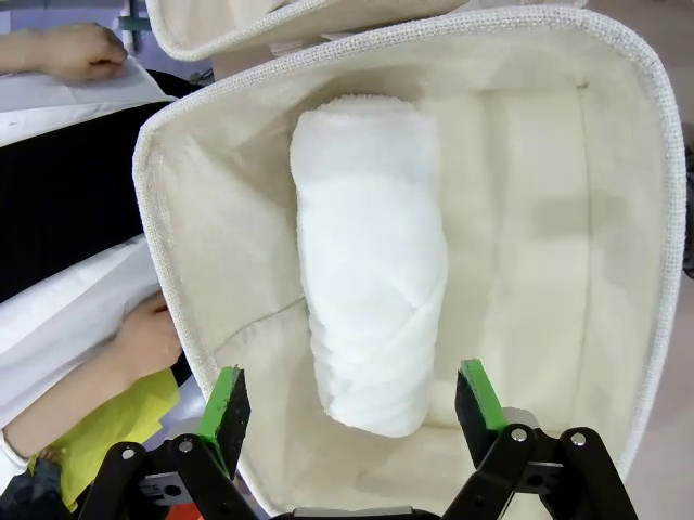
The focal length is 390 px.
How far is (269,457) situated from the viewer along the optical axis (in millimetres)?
250

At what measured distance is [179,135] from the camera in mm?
171

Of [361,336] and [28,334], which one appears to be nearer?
[361,336]

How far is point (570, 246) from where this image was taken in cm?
22.1

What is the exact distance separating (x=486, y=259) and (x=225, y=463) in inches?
8.07

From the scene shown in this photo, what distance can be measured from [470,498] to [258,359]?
197 mm

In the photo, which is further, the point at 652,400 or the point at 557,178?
the point at 557,178

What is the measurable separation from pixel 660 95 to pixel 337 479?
1.026 feet

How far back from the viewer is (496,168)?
0.225 m

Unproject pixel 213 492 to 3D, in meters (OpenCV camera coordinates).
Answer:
(-0.031, 0.053, 0.078)

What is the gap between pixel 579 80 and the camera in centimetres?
17.2

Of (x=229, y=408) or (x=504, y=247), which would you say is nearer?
(x=229, y=408)

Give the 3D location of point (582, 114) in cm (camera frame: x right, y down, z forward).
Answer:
(13.8, -8.9, 18.9)

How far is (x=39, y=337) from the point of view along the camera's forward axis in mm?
282

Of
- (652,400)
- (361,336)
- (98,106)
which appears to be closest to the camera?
(652,400)

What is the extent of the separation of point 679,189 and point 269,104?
0.172m

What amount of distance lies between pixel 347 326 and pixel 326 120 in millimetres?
113

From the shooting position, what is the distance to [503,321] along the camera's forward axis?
0.259 metres

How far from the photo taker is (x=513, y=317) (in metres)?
0.256

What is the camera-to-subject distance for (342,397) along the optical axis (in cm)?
24.7

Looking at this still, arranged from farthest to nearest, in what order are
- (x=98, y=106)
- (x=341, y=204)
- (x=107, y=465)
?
(x=98, y=106), (x=341, y=204), (x=107, y=465)

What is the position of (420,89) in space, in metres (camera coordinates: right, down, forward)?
(0.042, -0.101, 0.206)

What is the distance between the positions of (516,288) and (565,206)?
65mm
